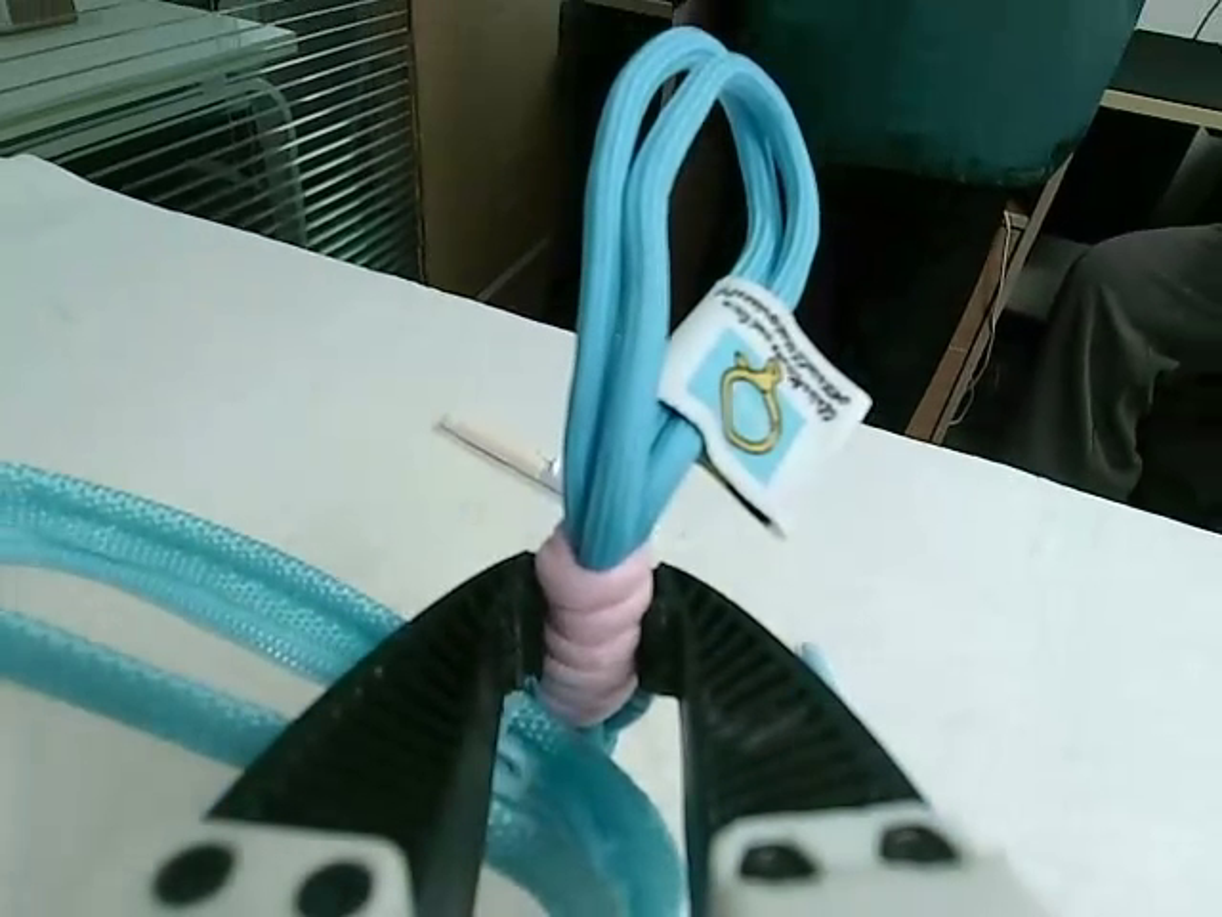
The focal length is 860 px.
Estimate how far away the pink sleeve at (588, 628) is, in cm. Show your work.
Actual size: about 1.5 cm
Opposite edges: (544, 621), (640, 637)
Size in the image = sqrt((640 - 544)^2 + (637 - 621)^2) = 97 px
Distance from the camera = focal length * actual size / size in the image = 860 * 1.5 / 97 = 13.3 cm
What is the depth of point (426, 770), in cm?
9.1
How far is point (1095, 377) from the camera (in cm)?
132.8
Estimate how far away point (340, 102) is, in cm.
111.2
